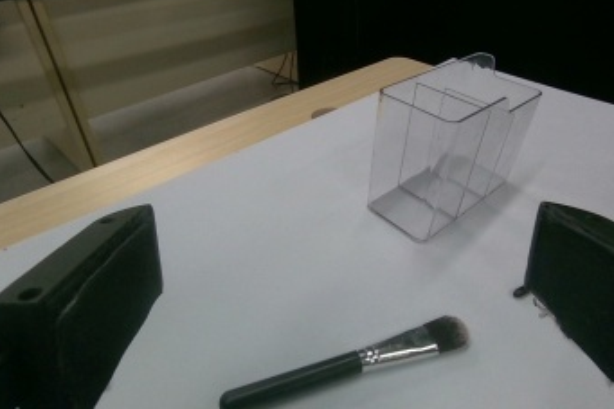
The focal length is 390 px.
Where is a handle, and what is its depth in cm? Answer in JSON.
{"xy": [276, 386], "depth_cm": 19.6}
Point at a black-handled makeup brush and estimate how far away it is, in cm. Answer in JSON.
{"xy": [438, 337], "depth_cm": 21.9}
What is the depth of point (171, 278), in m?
0.26
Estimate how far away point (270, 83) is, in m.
1.98
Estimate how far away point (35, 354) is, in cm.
5.4
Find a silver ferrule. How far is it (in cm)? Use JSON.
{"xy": [411, 345], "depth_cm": 21.5}
